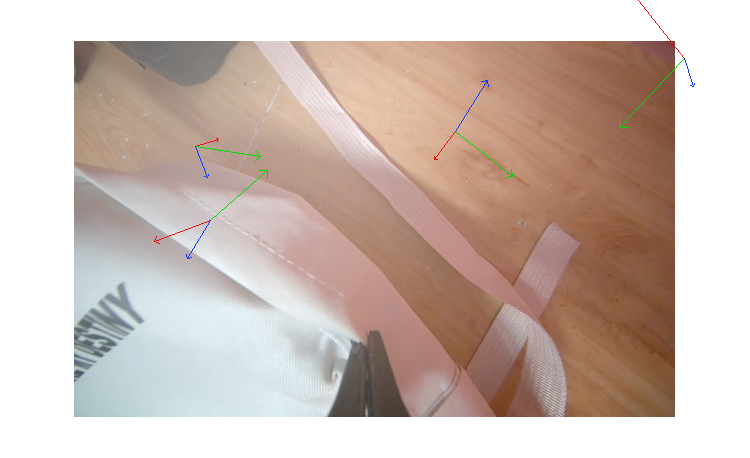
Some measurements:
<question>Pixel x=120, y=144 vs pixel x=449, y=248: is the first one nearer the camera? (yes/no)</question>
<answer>No.</answer>
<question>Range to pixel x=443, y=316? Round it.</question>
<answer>18 cm.</answer>
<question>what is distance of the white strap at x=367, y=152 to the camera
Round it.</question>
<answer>20 cm.</answer>
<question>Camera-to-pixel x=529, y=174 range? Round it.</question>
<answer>18 cm.</answer>
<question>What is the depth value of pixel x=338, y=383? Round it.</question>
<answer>12 cm.</answer>
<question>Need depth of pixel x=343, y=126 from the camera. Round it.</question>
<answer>20 cm.</answer>
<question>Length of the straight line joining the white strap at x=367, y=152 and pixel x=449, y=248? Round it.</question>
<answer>11 cm.</answer>
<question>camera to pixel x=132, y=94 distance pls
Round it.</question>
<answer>23 cm.</answer>
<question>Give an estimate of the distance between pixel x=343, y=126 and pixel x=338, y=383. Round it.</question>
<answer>19 cm.</answer>
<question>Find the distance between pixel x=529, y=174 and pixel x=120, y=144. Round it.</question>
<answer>41 cm.</answer>
